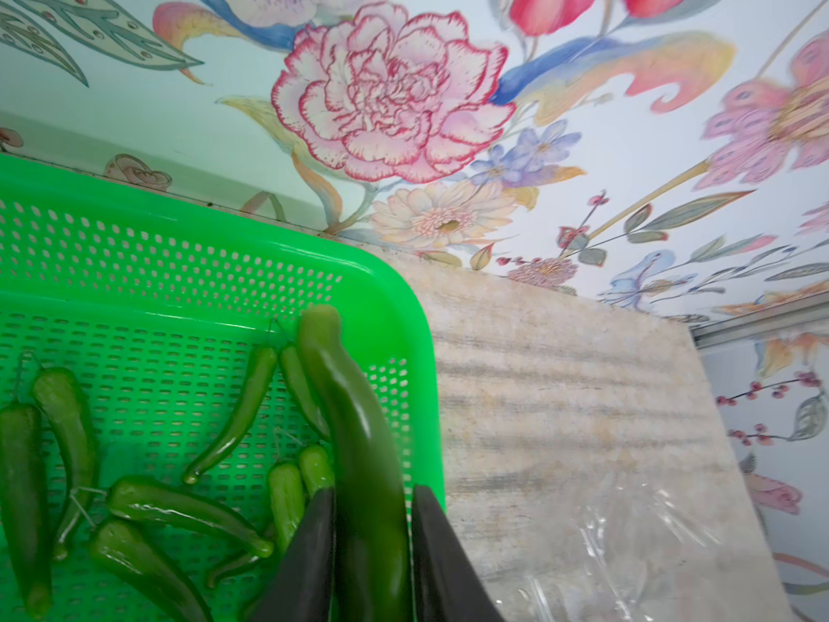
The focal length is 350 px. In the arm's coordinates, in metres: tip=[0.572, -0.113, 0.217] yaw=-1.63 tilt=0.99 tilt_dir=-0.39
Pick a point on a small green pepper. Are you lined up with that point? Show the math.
Small green pepper: pixel (262, 365)
Going straight down, the gripper lands at: (375, 508)
Offset right in the image ≈ -0.010 m
Offset up in the image ≈ 0.083 m
Image right, in the arm's axes = (cos(yaw), sin(yaw)) = (cos(-1.63), sin(-1.63)) = (-0.059, -0.998)
Image up, in the arm's axes = (-sin(yaw), cos(yaw)) = (0.998, -0.059)
Move = offset right · image right + offset up · image up = -0.010 · (-0.059, -0.998) + 0.083 · (0.998, -0.059) = (0.083, 0.005) m
Goal = tip + move = (0.572, -0.113) + (0.083, 0.005) = (0.655, -0.108) m
Distance to move = √(0.083² + 0.005²) = 0.083 m
Lined up (within 0.02 m)? 0.083 ≥ 0.02, so no
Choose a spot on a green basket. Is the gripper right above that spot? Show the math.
Green basket: pixel (139, 286)
Going straight down, the gripper lands at: (375, 508)
Offset right in the image ≈ -0.098 m
Offset up in the image ≈ 0.123 m
Image right, in the arm's axes = (cos(yaw), sin(yaw)) = (cos(-1.63), sin(-1.63)) = (-0.059, -0.998)
Image up, in the arm's axes = (-sin(yaw), cos(yaw)) = (0.998, -0.059)
Move = offset right · image right + offset up · image up = -0.098 · (-0.059, -0.998) + 0.123 · (0.998, -0.059) = (0.129, 0.091) m
Goal = tip + move = (0.572, -0.113) + (0.129, 0.091) = (0.701, -0.022) m
Distance to move = √(0.129² + 0.091²) = 0.158 m
Lined up (within 0.02 m)? 0.158 ≥ 0.02, so no
